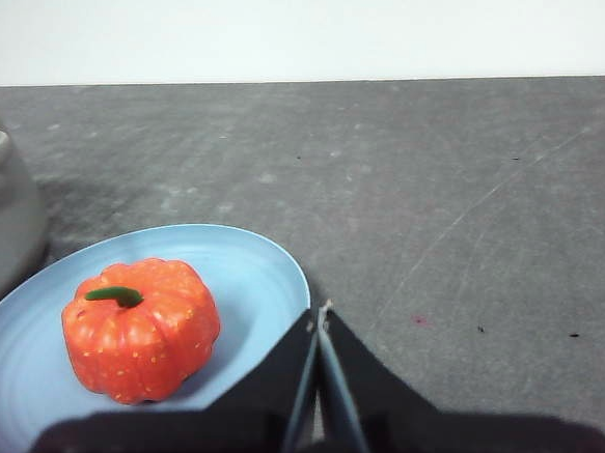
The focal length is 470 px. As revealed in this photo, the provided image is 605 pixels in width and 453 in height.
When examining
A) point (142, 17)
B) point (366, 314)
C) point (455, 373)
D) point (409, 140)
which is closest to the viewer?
point (455, 373)

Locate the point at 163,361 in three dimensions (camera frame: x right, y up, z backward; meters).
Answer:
(-0.069, -0.067, -0.236)

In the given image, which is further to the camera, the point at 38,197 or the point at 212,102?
the point at 212,102

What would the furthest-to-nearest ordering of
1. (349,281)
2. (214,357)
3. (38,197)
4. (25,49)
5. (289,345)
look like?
1. (25,49)
2. (38,197)
3. (349,281)
4. (214,357)
5. (289,345)

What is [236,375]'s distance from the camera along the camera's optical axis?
0.880 feet

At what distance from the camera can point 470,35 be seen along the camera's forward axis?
26.71 inches

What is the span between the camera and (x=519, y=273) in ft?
1.05

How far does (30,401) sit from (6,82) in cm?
80.8

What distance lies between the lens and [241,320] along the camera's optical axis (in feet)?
1.00

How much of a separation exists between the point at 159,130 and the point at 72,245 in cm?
26.3

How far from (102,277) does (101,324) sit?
0.121 feet

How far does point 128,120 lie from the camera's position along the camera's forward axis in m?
0.66

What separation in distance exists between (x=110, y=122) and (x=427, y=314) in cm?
53.4

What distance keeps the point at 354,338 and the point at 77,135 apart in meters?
0.62

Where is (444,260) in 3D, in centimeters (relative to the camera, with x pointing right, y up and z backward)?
(10.5, -2.5, -34.1)

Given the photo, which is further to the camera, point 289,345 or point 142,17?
point 142,17

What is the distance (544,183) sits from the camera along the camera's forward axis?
41.8 cm

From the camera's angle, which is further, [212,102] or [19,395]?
[212,102]

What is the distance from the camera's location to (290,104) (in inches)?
26.24

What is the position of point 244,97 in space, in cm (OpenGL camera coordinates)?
(-8.7, 19.3, -70.7)

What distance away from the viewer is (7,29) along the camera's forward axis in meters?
0.82

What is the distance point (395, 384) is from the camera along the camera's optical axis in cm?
8.7

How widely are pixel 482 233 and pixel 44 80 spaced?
32.43 inches
